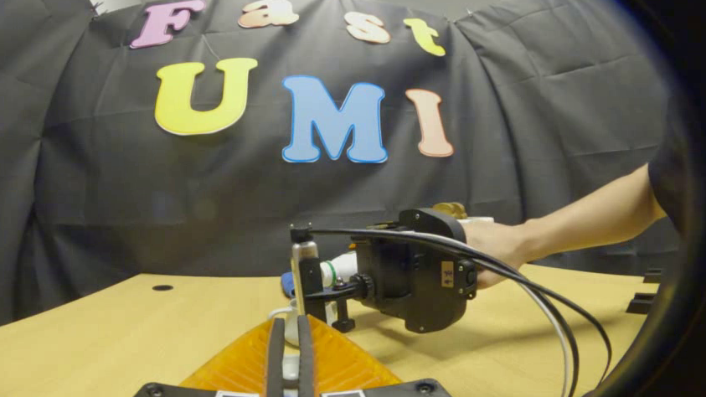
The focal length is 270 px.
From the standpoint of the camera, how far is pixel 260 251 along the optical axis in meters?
0.768

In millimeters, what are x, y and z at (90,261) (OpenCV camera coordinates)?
(-813, 236, 531)

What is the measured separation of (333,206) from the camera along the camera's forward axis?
84.2 centimetres

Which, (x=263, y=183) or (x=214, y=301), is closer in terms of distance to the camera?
(x=214, y=301)

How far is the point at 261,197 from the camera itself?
2.525ft

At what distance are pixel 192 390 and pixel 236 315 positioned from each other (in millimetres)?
464

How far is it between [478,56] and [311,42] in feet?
2.753

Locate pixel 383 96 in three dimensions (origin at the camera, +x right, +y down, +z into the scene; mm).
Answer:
(126, -416, 925)

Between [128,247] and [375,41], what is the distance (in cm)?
126.8

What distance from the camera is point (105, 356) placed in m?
0.179

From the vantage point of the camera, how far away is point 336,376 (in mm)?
78

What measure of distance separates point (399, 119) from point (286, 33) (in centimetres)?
56.9

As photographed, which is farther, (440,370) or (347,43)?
(347,43)

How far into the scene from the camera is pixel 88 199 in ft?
1.743

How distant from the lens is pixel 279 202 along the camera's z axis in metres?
0.787

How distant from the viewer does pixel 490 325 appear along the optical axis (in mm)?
368

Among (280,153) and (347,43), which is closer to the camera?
(280,153)
